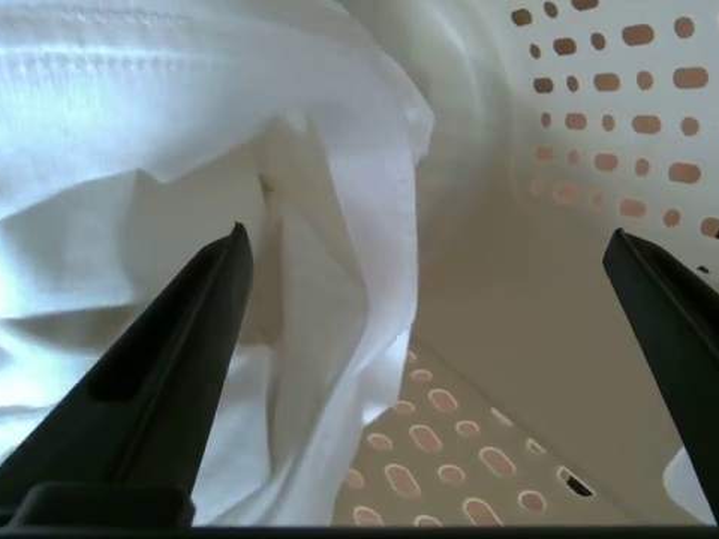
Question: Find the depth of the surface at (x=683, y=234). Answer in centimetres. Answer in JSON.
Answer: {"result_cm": 32.0}

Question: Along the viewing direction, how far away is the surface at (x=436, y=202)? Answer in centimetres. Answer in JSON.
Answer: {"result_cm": 45.1}

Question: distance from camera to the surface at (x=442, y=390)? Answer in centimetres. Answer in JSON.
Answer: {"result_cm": 32.9}

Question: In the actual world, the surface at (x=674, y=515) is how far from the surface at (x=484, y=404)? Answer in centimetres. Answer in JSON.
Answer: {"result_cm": 11.9}

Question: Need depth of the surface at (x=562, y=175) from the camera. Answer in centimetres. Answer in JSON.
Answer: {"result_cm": 39.9}

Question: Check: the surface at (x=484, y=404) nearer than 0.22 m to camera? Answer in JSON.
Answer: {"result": false}

